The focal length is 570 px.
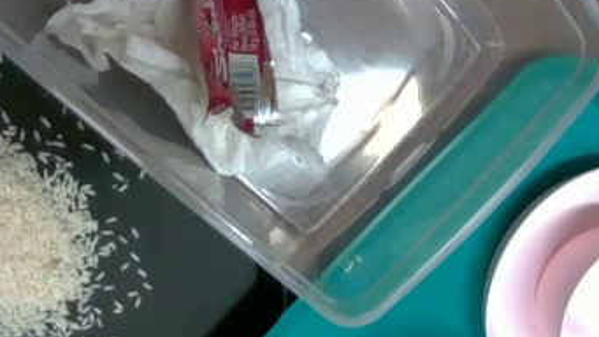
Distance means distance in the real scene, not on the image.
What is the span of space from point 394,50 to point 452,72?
0.040 meters

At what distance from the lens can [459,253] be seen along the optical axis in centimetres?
38.2

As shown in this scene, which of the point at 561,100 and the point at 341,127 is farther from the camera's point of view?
the point at 341,127

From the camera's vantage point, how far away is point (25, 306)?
1.071ft

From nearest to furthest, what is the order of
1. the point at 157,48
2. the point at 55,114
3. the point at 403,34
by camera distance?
the point at 157,48 → the point at 55,114 → the point at 403,34

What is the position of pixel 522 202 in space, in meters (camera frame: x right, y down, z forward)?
(0.151, 0.024, 0.384)

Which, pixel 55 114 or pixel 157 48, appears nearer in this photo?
pixel 157 48

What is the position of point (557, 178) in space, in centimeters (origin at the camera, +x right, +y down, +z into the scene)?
(17.5, 0.7, 38.6)

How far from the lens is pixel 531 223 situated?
37.2cm

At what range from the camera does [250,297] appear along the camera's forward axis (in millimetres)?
353

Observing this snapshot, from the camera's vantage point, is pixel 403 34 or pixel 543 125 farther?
pixel 403 34

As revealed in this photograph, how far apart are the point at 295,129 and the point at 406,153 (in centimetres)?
7.9

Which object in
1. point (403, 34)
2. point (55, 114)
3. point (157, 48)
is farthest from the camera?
point (403, 34)

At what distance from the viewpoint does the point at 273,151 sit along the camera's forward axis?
30.5 centimetres

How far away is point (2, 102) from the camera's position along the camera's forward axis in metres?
0.303

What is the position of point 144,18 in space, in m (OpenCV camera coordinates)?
(-0.070, -0.068, 0.263)

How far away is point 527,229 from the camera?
37.3 centimetres

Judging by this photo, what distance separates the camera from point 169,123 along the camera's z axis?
29.8 cm

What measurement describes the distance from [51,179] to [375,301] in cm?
18.9

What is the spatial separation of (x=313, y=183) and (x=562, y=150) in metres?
0.174

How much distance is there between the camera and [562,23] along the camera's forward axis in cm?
28.0

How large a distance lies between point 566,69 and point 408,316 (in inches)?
7.40

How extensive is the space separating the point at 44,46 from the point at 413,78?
0.203 meters
